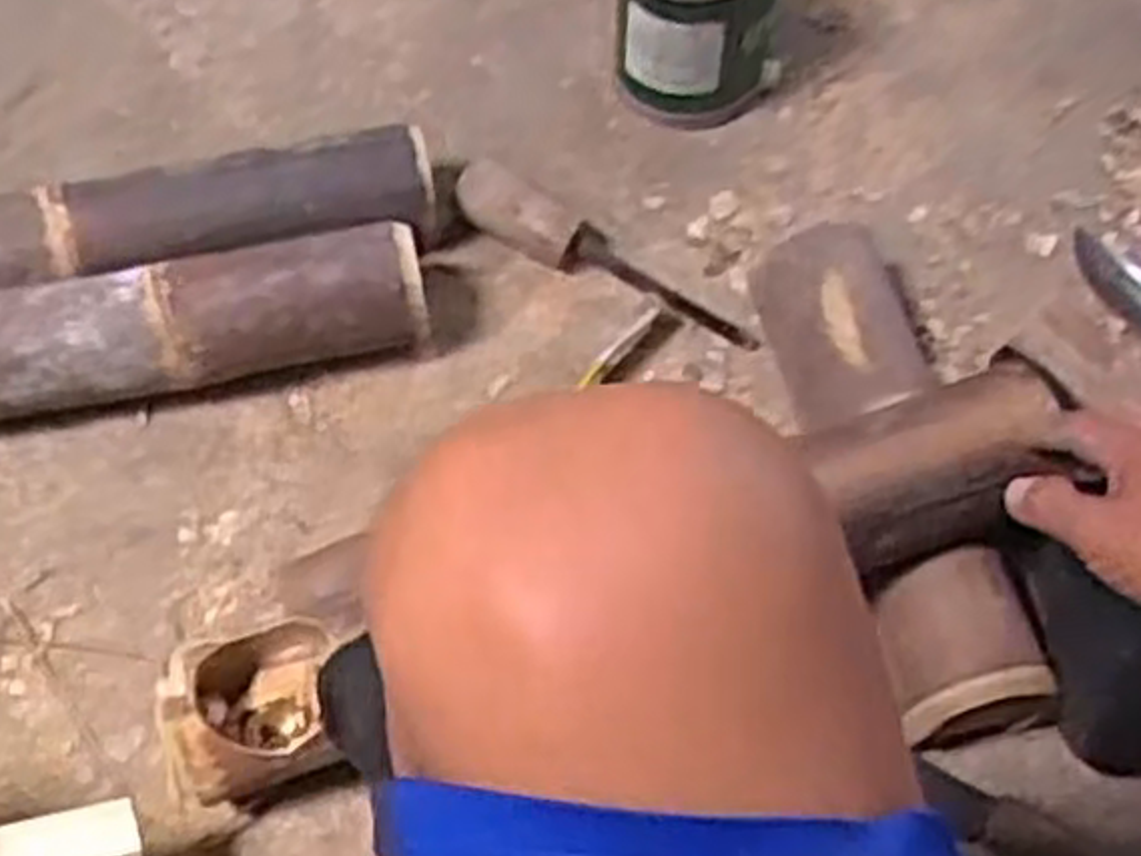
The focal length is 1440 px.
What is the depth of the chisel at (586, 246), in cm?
90.6
